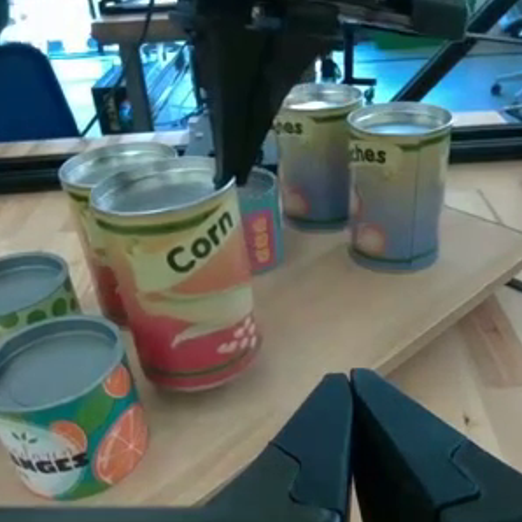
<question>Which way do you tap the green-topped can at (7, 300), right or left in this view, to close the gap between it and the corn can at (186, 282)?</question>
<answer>Right</answer>
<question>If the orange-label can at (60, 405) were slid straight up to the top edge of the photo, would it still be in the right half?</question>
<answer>No</answer>
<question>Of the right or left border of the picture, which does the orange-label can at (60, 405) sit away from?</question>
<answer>Right</answer>
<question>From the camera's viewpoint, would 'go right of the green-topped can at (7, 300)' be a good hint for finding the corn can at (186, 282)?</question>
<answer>Yes</answer>
